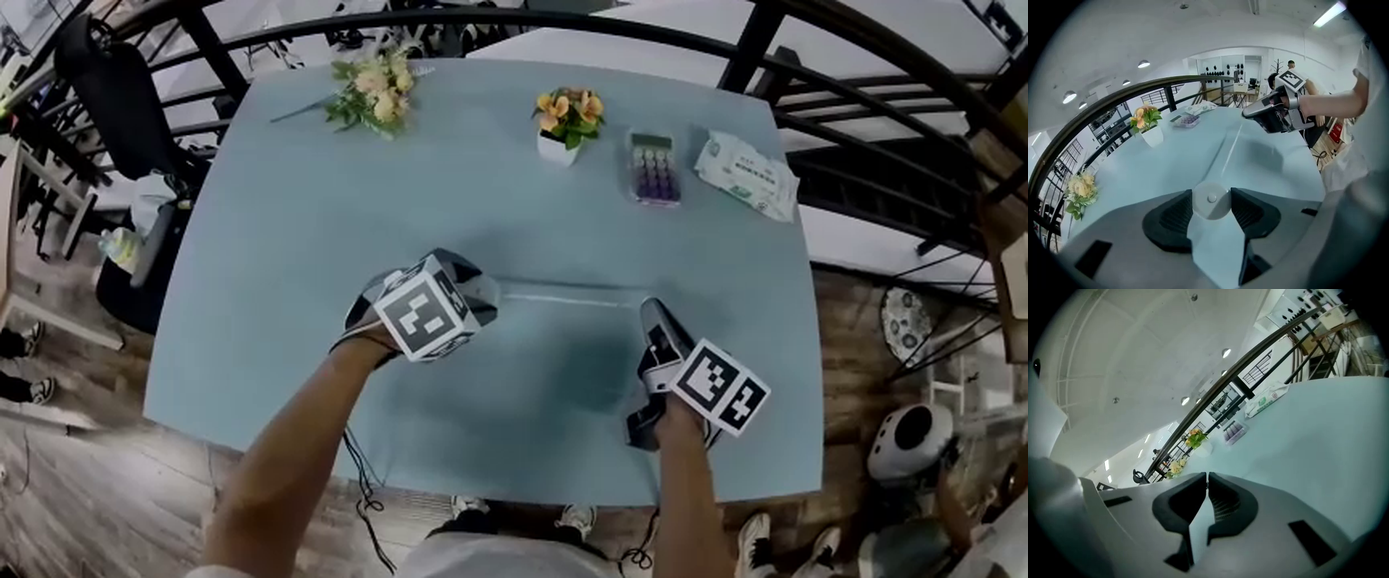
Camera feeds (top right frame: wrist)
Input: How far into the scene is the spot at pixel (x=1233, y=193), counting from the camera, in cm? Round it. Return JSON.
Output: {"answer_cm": 9}
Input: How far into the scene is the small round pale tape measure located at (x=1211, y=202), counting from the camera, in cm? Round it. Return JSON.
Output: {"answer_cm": 9}
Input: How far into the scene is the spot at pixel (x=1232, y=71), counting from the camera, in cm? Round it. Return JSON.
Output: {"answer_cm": 334}
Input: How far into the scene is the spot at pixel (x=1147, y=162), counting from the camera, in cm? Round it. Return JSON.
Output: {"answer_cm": 23}
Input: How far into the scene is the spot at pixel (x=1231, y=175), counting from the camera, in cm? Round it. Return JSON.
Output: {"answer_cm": 18}
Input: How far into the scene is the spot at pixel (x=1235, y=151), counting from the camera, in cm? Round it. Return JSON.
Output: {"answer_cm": 23}
